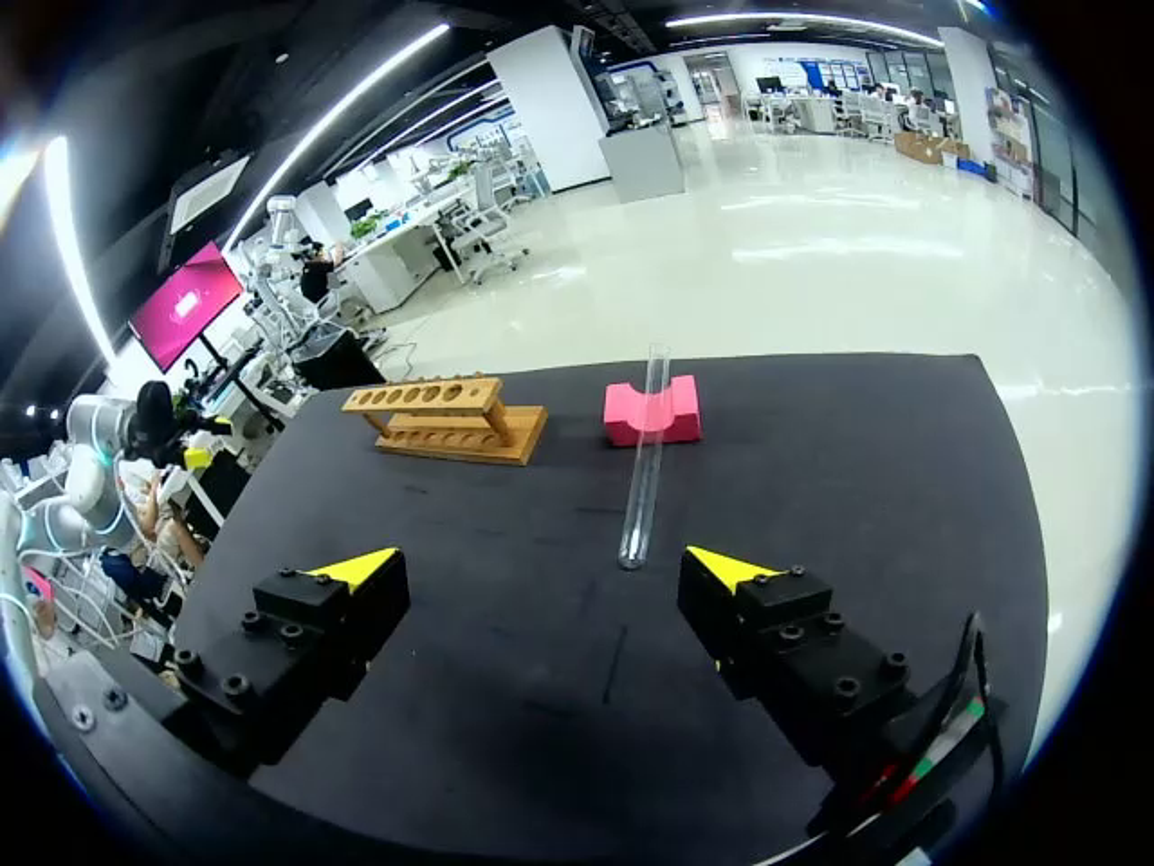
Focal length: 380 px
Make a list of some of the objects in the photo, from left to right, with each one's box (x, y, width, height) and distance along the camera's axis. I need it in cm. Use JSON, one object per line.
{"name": "white desk", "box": [335, 188, 136, 99], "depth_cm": 305.8}
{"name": "wooden test tube rack", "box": [343, 373, 205, 92], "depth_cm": 42.7}
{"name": "green potted plant", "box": [350, 215, 30, 25], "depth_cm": 365.6}
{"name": "white office chair", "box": [449, 162, 79, 123], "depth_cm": 287.2}
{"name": "pink block", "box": [604, 375, 97, 72], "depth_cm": 31.9}
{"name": "clear glass test tube", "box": [618, 345, 53, 225], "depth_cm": 27.3}

